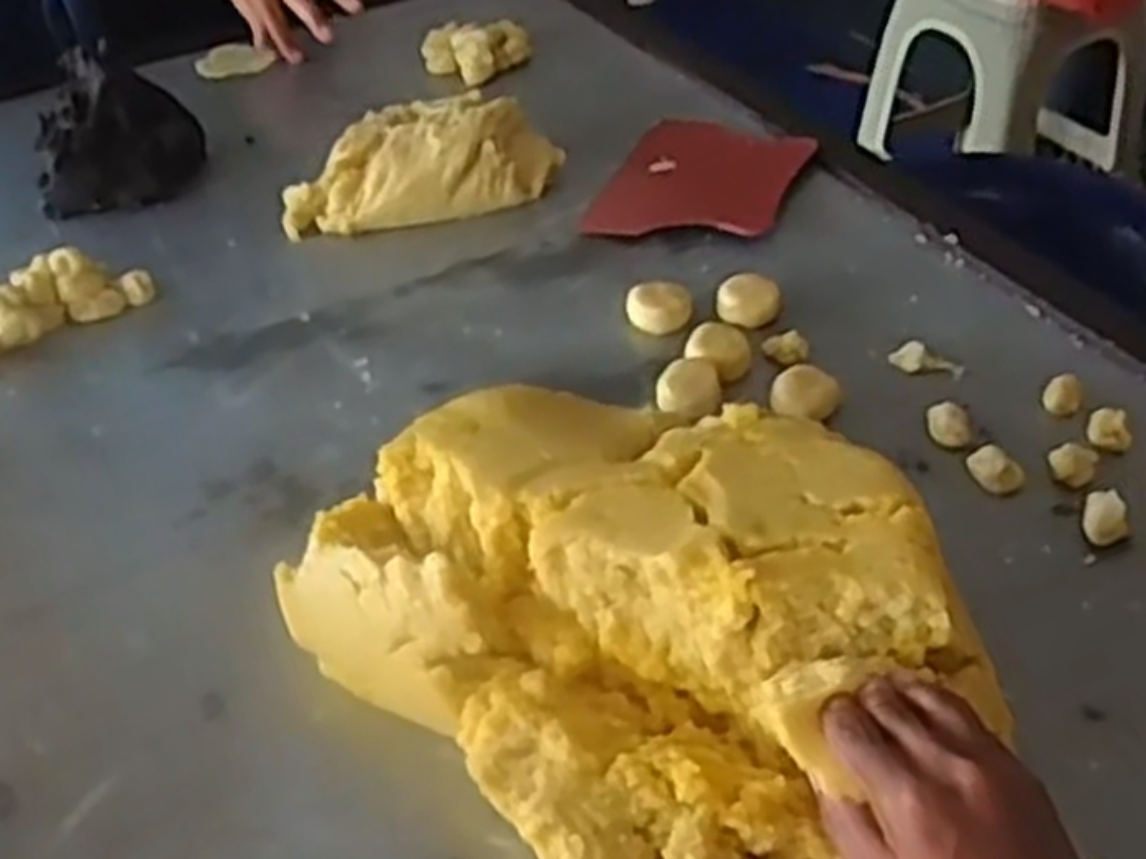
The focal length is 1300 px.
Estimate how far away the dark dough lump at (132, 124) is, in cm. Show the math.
Edges: (35, 141), (206, 141)
Real span: about 12.9 cm
Apparent span = 206 - 35 = 171 px
Depth = focal length * real span / apparent span = 1300 * 12.9 / 171 = 98.1 cm
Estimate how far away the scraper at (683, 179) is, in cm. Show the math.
Edges: (581, 233), (816, 142)
Real span: about 18.3 cm
Apparent span = sqrt((816 - 581)^2 + (233 - 142)^2) = 252 px
Depth = focal length * real span / apparent span = 1300 * 18.3 / 252 = 94.4 cm
